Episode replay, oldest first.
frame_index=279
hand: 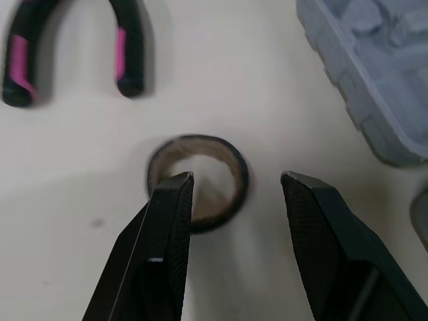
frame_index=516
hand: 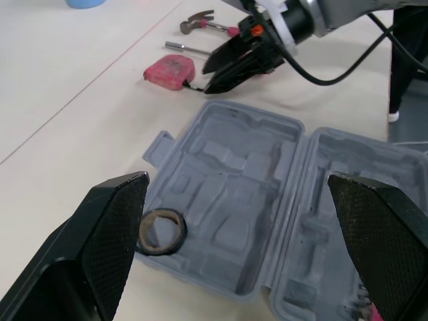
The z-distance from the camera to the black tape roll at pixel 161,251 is 0.216 m.
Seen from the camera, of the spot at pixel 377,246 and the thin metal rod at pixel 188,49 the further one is the thin metal rod at pixel 188,49.
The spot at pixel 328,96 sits 0.339 m from the camera.
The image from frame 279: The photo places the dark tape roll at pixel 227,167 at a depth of 0.118 m.
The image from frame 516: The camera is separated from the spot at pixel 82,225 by 0.061 m.
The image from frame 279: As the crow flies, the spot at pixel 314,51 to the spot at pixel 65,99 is 0.134 m.
